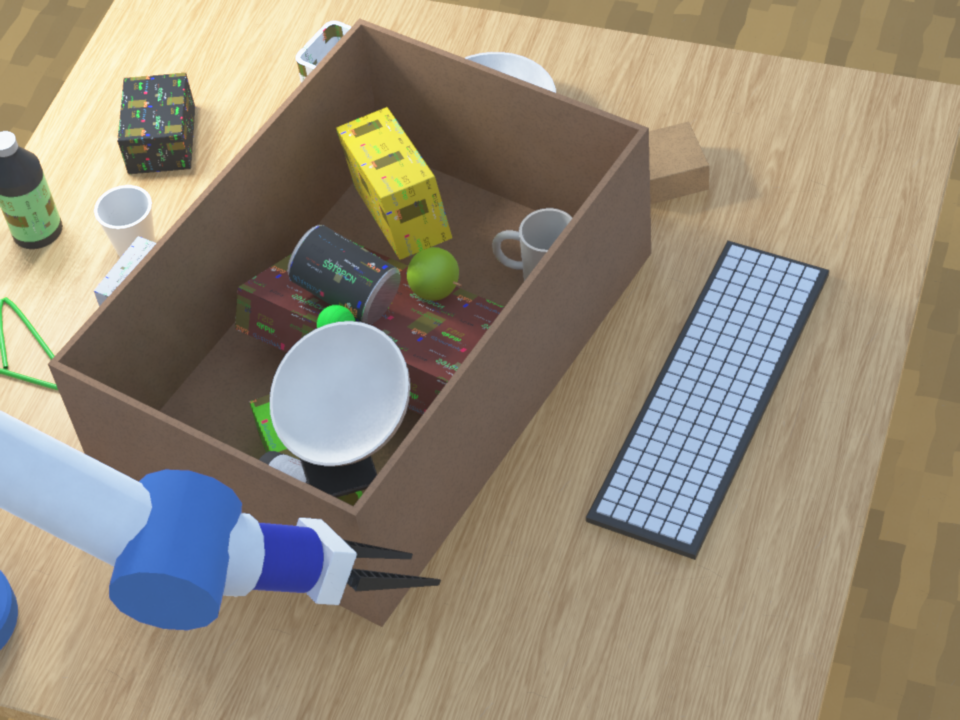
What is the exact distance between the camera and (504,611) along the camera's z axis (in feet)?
7.121

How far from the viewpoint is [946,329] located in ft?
10.593

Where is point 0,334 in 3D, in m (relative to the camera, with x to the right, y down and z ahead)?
(-0.586, -0.031, 2.458)

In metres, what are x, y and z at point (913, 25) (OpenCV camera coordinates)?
(0.788, -0.608, 3.656)

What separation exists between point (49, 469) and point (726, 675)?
2.449 ft

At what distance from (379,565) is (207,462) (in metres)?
0.210

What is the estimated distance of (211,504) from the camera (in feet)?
5.967

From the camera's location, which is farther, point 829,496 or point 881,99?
point 881,99

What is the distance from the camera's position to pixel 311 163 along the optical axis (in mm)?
2458

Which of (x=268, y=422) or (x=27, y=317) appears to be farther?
(x=27, y=317)

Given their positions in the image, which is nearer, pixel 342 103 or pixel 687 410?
pixel 687 410

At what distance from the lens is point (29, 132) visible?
3673 mm

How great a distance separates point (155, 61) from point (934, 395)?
4.298 ft

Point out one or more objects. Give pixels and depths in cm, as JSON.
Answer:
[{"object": "keyboard", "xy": [708, 400], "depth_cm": 229.9}]

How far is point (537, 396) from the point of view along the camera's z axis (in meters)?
2.311

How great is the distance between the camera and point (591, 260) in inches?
90.26

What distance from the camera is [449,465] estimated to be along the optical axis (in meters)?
2.160

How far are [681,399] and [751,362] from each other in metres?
0.097
